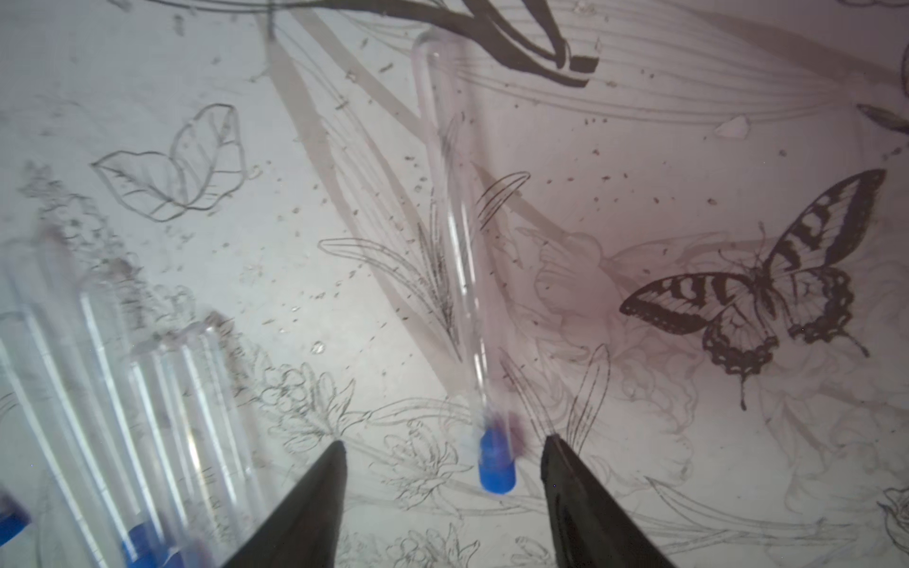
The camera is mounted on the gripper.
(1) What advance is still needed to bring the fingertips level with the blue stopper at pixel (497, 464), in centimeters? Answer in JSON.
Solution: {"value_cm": 3.0}
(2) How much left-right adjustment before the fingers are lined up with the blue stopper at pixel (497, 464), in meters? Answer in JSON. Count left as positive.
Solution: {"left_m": -0.022}
